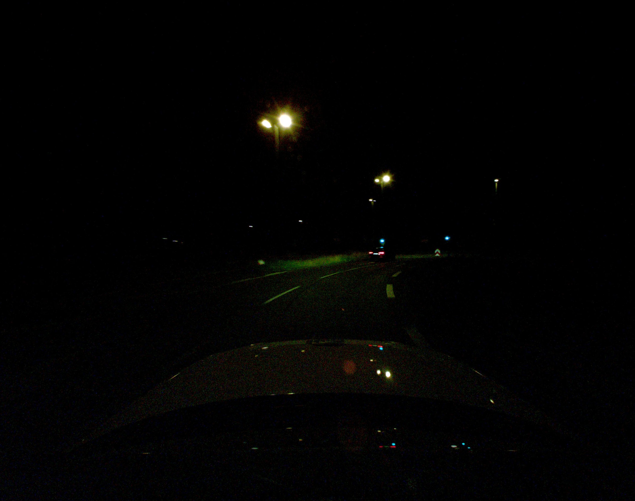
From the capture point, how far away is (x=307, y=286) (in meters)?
9.53

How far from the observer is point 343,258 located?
79.4ft

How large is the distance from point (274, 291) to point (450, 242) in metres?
54.0

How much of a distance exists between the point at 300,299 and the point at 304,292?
1178mm

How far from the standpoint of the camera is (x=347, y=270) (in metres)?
16.4

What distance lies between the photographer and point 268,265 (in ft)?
52.8

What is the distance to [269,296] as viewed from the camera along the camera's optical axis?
7.56m

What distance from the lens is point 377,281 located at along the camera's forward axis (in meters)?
11.2

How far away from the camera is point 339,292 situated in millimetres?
8353

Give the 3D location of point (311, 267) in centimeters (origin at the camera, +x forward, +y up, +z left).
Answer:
(1849, -139, 79)

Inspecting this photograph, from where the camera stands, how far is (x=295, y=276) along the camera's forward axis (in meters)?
13.0

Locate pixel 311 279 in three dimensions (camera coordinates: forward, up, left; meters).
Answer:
(11.70, -1.49, 0.53)

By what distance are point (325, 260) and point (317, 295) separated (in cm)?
1363

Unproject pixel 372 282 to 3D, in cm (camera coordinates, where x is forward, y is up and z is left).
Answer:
(1090, -150, -233)

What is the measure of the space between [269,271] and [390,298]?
10320 millimetres

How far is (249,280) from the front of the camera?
11068 millimetres
